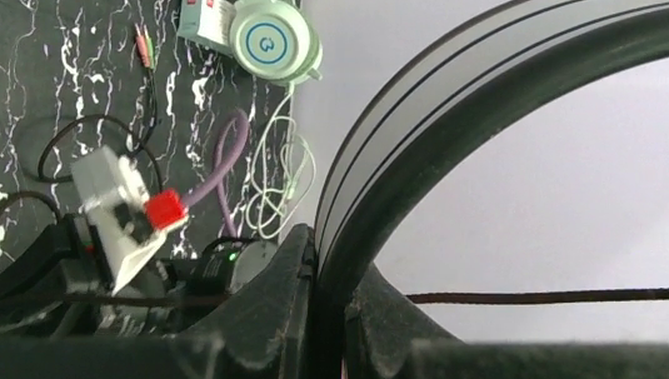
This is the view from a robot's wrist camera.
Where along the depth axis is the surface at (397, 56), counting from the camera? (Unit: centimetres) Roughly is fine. 89 centimetres
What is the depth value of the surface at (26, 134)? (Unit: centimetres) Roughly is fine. 48 centimetres
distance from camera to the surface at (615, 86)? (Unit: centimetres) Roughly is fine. 76 centimetres
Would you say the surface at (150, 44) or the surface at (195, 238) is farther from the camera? the surface at (195, 238)
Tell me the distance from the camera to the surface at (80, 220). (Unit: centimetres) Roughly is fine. 34 centimetres
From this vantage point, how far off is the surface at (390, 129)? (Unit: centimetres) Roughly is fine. 10 centimetres
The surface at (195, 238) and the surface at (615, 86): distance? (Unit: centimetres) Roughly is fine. 62 centimetres
